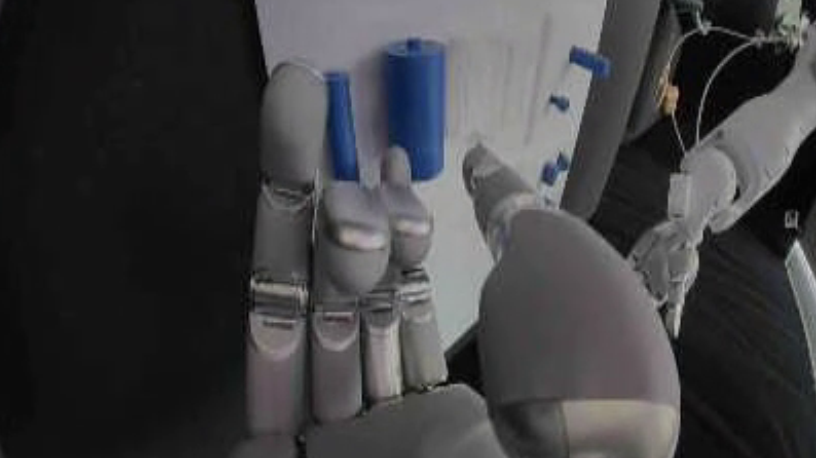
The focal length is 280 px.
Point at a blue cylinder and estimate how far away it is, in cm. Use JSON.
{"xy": [414, 66], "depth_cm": 12.0}
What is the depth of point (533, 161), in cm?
30.4
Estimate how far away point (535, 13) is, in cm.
19.7
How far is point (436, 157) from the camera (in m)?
0.150
